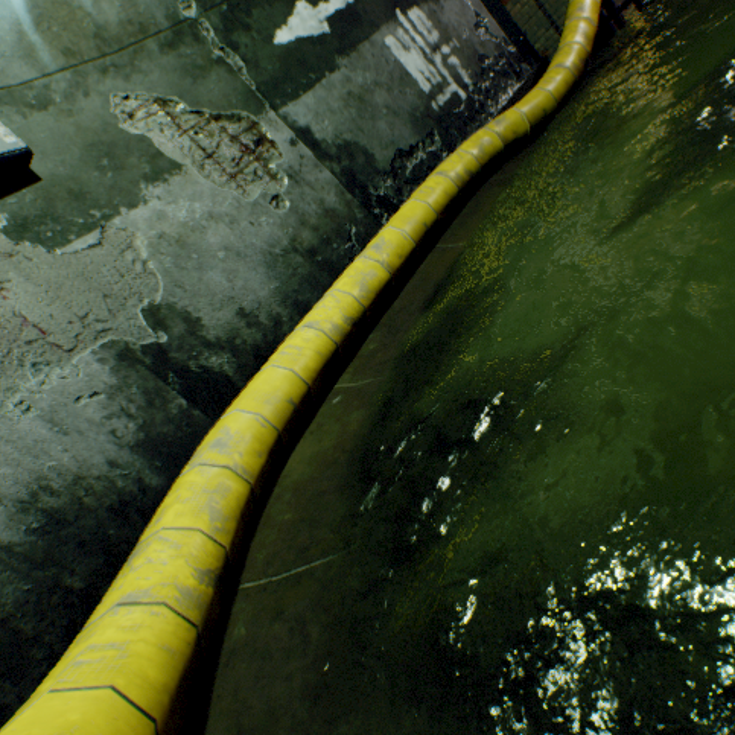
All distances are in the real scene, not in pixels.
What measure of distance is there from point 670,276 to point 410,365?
1.70 metres

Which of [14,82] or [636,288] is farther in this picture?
[14,82]

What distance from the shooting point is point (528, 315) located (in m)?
2.88

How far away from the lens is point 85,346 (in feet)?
9.52

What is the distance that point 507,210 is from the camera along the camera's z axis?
174 inches

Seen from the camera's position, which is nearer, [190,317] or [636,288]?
[636,288]

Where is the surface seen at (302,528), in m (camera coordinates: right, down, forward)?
(-0.31, 0.79, 2.44)

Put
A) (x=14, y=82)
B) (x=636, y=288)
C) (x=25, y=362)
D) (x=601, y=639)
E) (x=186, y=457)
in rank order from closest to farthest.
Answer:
(x=601, y=639), (x=636, y=288), (x=25, y=362), (x=186, y=457), (x=14, y=82)

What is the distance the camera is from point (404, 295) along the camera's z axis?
4280 mm

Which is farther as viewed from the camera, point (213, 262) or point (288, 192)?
point (288, 192)

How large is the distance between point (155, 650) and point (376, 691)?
69cm

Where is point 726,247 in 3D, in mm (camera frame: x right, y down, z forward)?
(1465, -490, 1878)

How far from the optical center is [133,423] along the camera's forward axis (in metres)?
2.84

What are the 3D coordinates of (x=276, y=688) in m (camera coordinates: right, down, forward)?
(-0.30, 1.06, 1.66)

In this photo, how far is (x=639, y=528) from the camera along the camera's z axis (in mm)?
1331

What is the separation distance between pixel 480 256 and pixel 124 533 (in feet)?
10.4

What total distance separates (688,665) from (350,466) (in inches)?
74.5

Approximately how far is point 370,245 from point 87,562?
3.14m

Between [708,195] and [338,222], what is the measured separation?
10.2ft

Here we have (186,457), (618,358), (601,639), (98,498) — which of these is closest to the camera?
(601,639)

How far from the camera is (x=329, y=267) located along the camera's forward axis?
447 cm

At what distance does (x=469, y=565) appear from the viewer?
5.14 feet

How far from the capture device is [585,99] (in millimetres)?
5418
